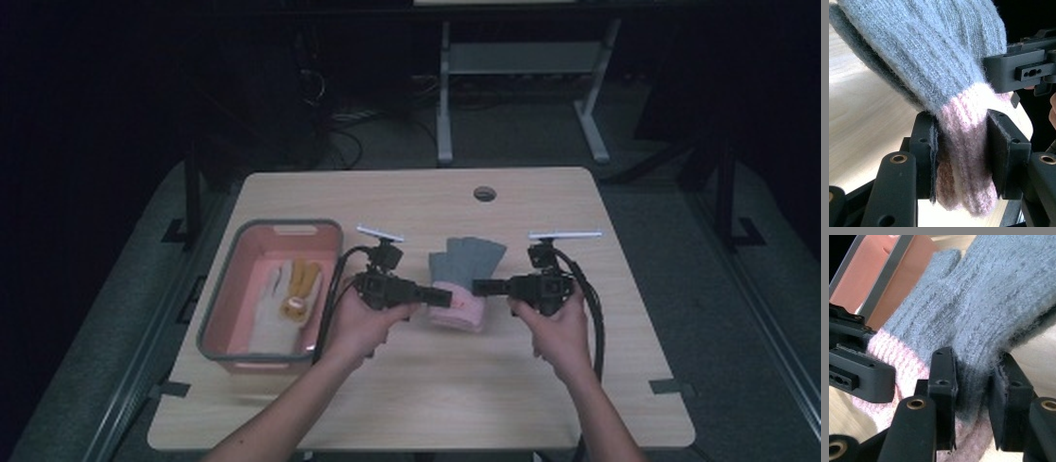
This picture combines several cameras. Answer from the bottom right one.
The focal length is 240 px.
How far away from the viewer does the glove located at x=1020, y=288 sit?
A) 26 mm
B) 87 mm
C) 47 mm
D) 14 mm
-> B) 87 mm
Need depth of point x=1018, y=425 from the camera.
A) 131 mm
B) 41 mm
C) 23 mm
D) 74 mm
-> D) 74 mm
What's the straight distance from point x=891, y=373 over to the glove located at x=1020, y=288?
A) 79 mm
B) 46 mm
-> A) 79 mm
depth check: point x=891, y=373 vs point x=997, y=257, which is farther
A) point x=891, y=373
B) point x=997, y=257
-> A) point x=891, y=373
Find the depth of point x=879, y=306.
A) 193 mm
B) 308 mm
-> B) 308 mm
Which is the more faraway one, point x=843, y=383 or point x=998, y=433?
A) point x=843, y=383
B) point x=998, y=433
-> A) point x=843, y=383
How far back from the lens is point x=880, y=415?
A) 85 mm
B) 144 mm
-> B) 144 mm
